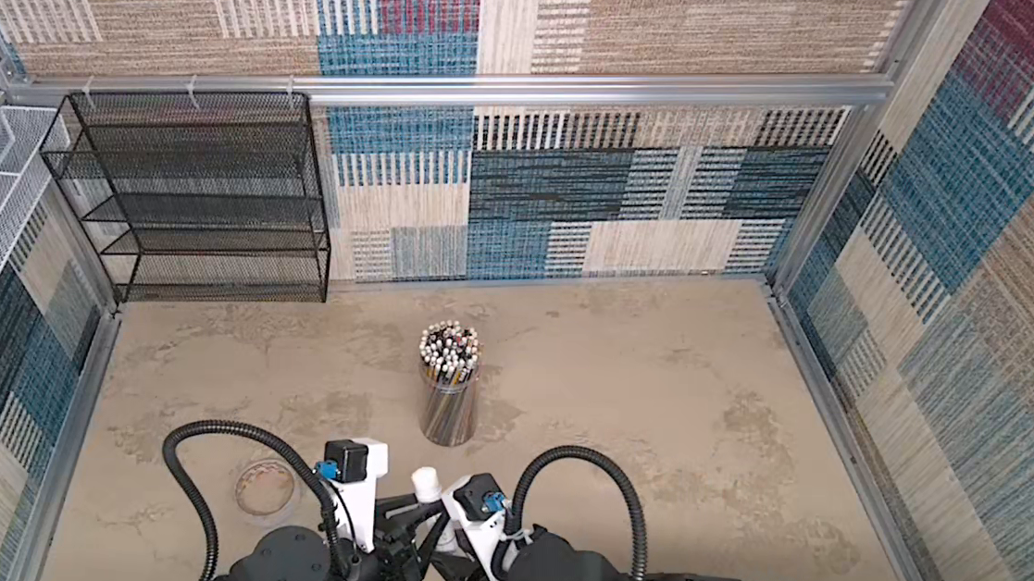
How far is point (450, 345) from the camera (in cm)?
89.4
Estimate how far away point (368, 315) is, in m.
1.198
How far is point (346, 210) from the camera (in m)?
1.143
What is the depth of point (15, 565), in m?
0.973
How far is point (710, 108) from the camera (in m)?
1.016
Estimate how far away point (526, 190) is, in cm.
112.1
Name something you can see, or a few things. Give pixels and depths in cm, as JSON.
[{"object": "metal cup of pencils", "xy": [449, 351], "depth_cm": 89.0}, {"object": "black wire shelf rack", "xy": [180, 197], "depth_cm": 111.5}]
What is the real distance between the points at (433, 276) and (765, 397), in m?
0.572
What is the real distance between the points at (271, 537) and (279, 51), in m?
0.679
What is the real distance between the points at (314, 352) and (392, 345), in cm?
12.7
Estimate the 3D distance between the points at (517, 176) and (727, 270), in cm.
45.1
